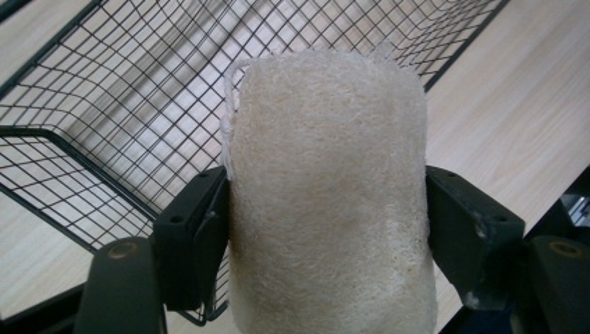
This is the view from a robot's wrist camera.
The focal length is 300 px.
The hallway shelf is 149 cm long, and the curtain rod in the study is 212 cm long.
[request] I want to know how far the loofah at (x=327, y=202) is from the camera.
[reply] ~3.0 in
[request] depth from camera for the spot at (x=496, y=269)
[reply] ~2.6 in
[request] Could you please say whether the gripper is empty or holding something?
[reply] Holding something
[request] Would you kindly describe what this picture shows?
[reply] A gripper is holding a pale beige loofah sponge above a dark wire mesh basket on a light wood-grain surface.
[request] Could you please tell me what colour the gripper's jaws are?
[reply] The gripper's jaws are black.
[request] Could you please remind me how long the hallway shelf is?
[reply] The hallway shelf is 149 cm long.
[request] Find the real distance, not the image one, between the spot at (x=145, y=106) and the loofah at (x=327, y=202).
[reply] ~7.2 in
